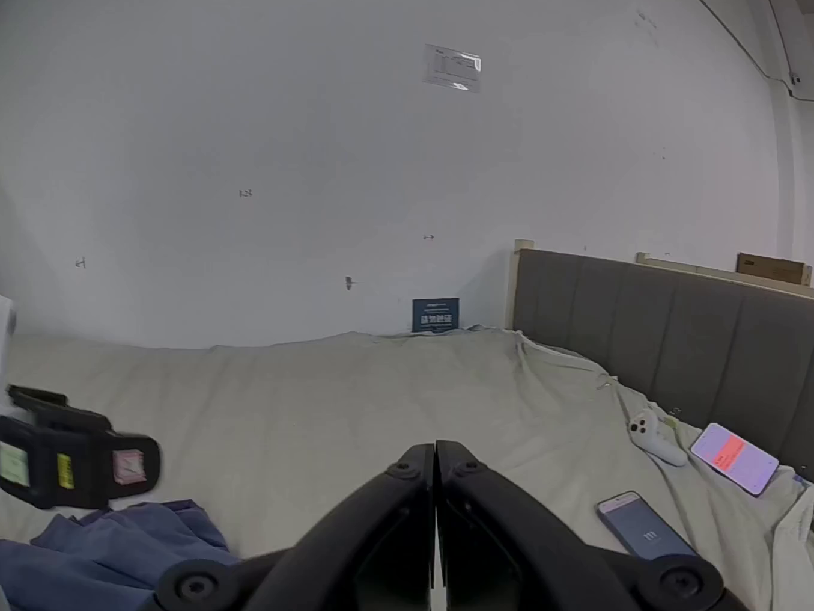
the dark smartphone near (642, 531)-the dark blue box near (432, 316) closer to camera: dark smartphone
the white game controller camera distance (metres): 0.495
